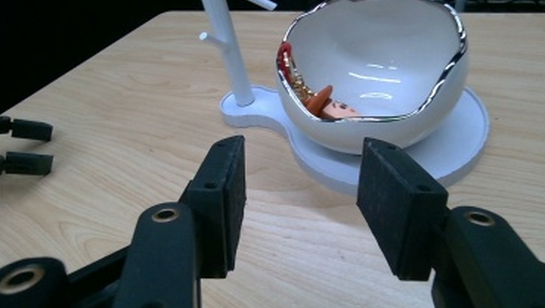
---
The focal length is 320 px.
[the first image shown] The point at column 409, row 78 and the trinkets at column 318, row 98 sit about 89 millimetres from each other.
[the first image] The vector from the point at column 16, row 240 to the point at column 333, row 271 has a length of 287 millimetres.
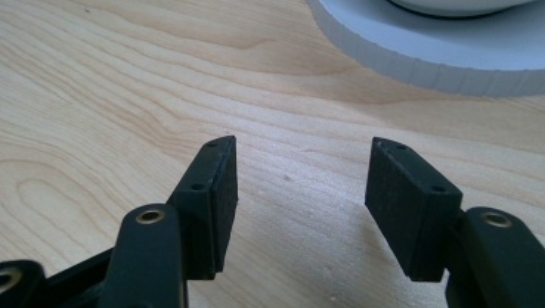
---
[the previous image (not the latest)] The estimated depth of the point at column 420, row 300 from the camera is 186 millimetres.
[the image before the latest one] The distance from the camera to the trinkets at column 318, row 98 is 242 millimetres.
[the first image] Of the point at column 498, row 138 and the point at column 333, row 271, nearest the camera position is the point at column 333, row 271.
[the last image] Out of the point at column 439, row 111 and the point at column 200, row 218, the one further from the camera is the point at column 439, row 111.
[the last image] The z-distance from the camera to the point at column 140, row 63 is 180 millimetres.
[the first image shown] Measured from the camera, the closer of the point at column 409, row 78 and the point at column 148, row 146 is the point at column 409, row 78.
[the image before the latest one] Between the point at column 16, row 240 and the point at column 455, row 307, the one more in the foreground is the point at column 455, row 307.
